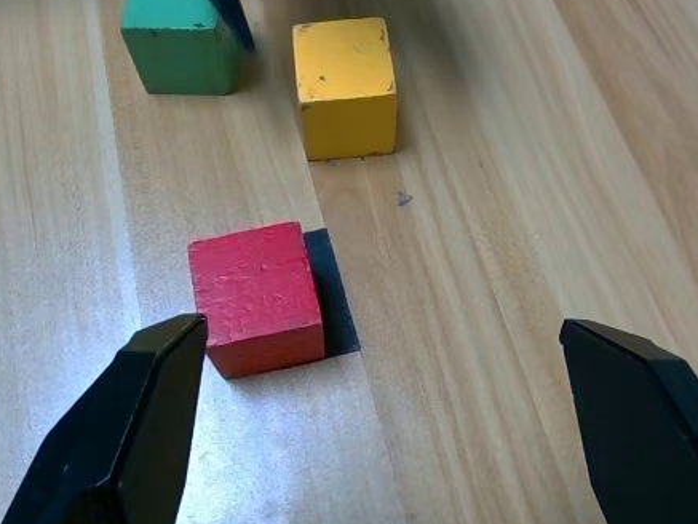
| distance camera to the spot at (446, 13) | 12.7 in. |
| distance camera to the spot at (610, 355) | 4.3 in. |
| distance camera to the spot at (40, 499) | 2.9 in. |
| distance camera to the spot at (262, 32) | 12.5 in. |
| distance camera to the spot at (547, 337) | 9.5 in. |
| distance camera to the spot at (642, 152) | 11.1 in. |
